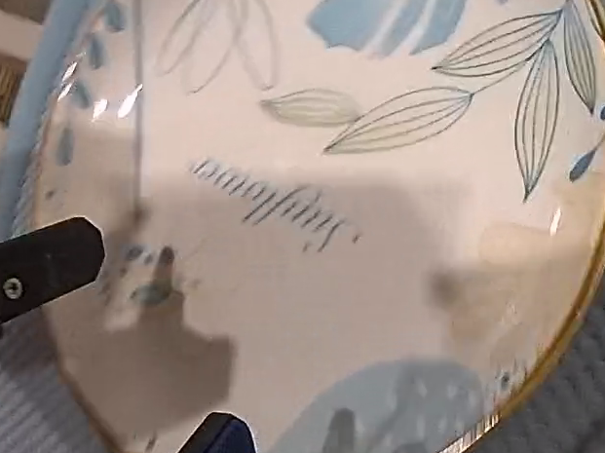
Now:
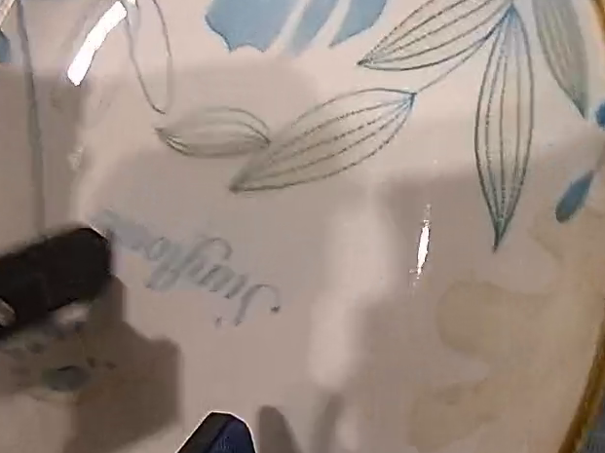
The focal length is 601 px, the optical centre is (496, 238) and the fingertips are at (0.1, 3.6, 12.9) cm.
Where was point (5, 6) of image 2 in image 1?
out of view
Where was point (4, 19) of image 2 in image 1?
out of view
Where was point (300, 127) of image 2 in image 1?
[384, 110]
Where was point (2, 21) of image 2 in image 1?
out of view
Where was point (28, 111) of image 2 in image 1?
[136, 74]
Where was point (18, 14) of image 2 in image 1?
out of view
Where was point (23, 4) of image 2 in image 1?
out of view
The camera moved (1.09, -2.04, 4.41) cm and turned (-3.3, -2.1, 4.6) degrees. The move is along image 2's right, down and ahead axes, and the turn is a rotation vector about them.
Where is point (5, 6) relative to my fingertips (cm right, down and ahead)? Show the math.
Same point in image 1: out of view, so can't triangulate
Estimated depth ≈ 13.7 cm
Right of the camera ≈ -16.2 cm
Down from the camera ≈ -7.7 cm
Offset = (right, down, depth) - fingertips = (-16.2, -7.7, 13.7) - (0.1, 3.6, 12.9) = (-16.3, -11.3, 0.8) cm
Would closing now pinch that exact spot? no
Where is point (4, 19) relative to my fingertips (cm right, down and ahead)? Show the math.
Same point in image 1: out of view, so can't triangulate
Estimated depth ≈ 13.7 cm
Right of the camera ≈ -16.1 cm
Down from the camera ≈ -7.2 cm
Offset = (right, down, depth) - fingertips = (-16.1, -7.2, 13.7) - (0.1, 3.6, 12.9) = (-16.2, -10.8, 0.8) cm
Would closing now pinch that exact spot? no
